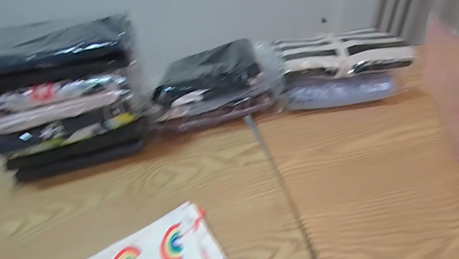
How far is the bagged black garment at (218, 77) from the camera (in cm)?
55.2
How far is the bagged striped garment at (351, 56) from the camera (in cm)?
53.7
